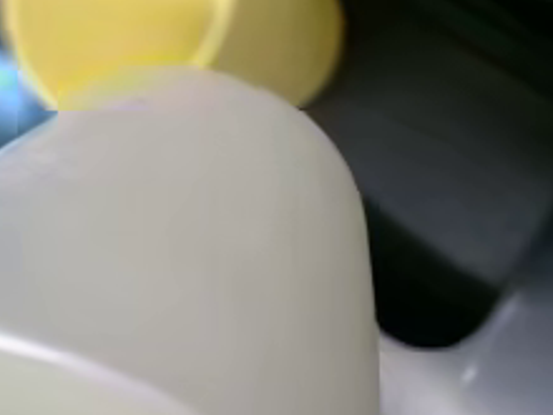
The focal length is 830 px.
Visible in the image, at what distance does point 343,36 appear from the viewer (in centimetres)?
27.0

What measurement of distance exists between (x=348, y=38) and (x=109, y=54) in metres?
0.081

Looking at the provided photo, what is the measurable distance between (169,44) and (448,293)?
0.112 metres

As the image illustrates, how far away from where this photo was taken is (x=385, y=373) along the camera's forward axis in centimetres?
26.4

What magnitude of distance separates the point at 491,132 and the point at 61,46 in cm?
12.5

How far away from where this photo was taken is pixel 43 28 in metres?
0.225

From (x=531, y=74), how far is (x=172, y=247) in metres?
0.188

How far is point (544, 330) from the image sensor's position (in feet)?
0.786

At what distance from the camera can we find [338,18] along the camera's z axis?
26.6 cm

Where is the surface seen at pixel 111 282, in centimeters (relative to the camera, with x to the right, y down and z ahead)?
(-1.4, 0.7, 7.2)

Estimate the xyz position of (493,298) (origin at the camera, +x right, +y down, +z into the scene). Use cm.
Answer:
(6.7, 2.8, 24.7)

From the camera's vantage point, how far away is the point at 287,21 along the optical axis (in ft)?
0.725

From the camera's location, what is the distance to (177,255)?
0.265 feet

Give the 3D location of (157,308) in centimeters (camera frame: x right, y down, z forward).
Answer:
(-1.0, 0.9, 7.2)

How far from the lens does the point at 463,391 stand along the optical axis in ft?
0.825

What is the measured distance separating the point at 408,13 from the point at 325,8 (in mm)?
29

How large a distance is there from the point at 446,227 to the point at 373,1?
7.7 cm

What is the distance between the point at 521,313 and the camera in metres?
0.243
